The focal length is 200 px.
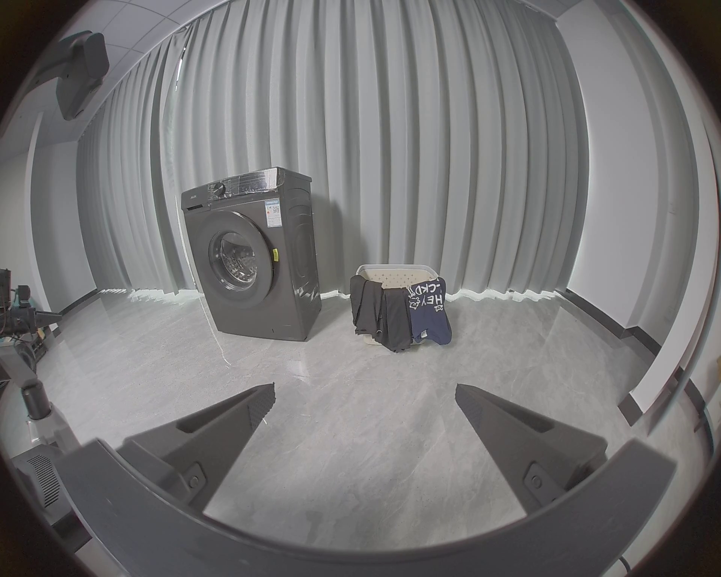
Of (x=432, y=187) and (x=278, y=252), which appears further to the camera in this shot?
(x=432, y=187)

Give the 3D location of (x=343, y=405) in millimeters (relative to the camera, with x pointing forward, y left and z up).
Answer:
(660, 64, -436)

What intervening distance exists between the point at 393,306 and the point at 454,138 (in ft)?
3.831

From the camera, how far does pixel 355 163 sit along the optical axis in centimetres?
113.4

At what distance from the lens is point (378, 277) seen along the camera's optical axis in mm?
1060

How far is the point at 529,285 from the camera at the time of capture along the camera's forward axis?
136.4cm

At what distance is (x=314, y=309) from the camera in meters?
1.158

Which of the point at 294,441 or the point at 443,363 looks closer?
the point at 294,441

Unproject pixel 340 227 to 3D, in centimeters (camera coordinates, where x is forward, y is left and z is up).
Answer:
(125.6, 13.1, 40.2)

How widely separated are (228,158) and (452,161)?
157.8 centimetres

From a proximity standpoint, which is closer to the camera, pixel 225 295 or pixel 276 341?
pixel 225 295

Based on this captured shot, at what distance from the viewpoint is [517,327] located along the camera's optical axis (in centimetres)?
101.7

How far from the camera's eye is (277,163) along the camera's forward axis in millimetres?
1104

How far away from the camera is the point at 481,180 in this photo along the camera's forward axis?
1.107m

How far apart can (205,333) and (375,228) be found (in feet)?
4.303

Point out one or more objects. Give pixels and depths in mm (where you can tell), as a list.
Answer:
- cream laundry basket (395, 272): 1047 mm
- navy printed shirt (429, 308): 807 mm
- dark grey washing machine (251, 251)
- black garment (376, 311): 808 mm

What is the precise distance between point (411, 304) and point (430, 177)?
0.867 m

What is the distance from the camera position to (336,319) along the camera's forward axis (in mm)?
1210
